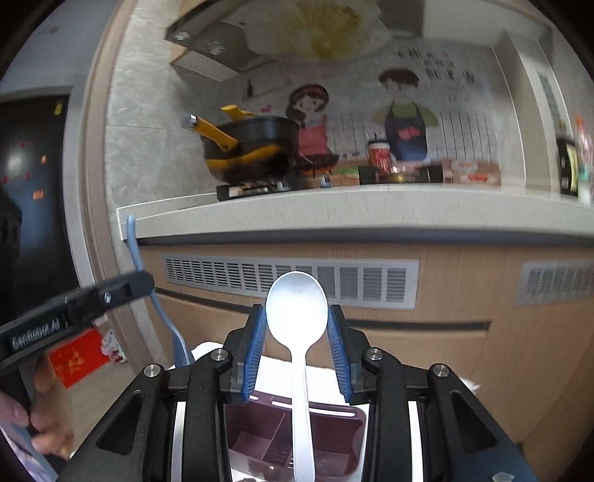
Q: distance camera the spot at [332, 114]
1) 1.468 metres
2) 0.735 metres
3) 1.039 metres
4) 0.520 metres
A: 2
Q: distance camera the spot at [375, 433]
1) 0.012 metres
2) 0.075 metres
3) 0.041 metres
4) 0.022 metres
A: 3
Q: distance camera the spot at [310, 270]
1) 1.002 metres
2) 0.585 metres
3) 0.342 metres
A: 3
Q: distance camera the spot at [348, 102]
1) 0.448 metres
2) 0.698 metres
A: 2
